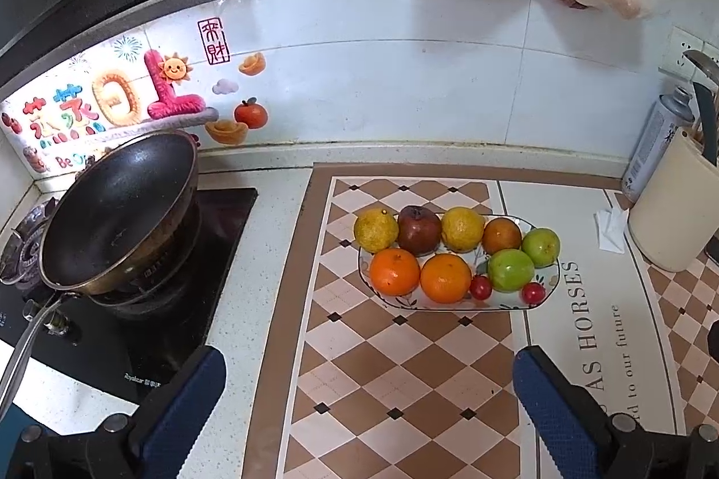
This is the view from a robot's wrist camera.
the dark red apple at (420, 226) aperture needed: 0.054 meters
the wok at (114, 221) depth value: 0.487 meters
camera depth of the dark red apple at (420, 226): 0.443 meters
